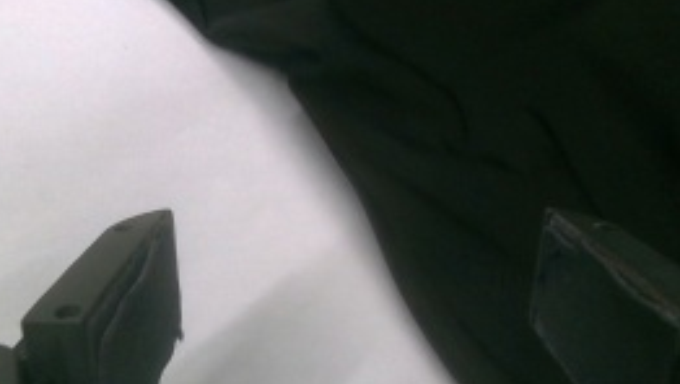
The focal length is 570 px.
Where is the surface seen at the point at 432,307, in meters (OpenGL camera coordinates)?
(0.022, -0.028, -0.136)

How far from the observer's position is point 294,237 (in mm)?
152

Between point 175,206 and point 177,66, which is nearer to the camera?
point 175,206

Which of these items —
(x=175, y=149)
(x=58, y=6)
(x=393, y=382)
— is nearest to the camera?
(x=393, y=382)

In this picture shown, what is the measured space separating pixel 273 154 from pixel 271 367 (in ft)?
0.206

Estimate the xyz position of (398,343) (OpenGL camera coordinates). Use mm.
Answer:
(14, -38, -141)

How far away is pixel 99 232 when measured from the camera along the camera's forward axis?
141 millimetres

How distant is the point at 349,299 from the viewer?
145 millimetres

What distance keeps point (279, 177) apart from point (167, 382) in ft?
0.210

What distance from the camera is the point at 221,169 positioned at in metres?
0.159

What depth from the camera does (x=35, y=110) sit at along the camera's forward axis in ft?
0.518

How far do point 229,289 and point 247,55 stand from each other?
83mm

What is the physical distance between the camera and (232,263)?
0.472ft

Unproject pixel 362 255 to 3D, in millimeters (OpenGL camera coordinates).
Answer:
(6, -17, -152)

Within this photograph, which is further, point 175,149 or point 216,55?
point 216,55

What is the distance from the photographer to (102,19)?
18.2 cm

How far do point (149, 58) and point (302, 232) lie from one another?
7.7cm

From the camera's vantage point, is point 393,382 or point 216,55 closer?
point 393,382

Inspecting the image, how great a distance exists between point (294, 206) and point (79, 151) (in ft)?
0.204

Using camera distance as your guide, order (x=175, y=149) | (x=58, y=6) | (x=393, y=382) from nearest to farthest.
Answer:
(x=393, y=382)
(x=175, y=149)
(x=58, y=6)

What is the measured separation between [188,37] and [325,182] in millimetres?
70

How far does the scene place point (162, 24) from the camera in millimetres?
186

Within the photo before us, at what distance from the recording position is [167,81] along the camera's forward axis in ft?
0.568
